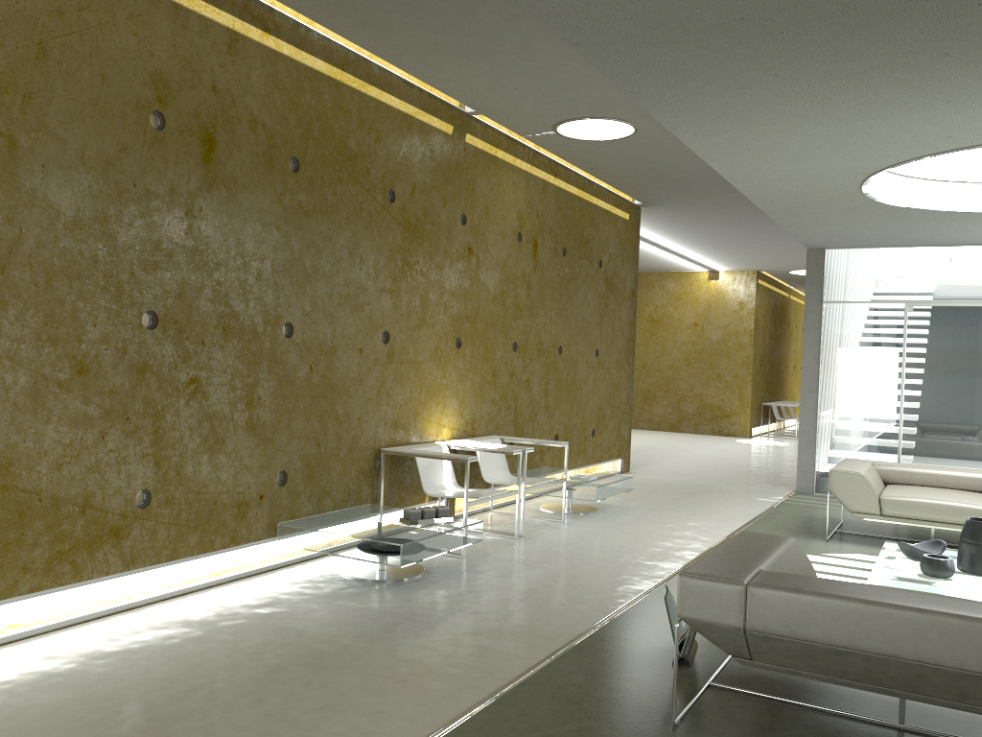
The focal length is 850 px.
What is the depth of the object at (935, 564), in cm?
482.5
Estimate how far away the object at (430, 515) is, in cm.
528.6
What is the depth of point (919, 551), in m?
5.144
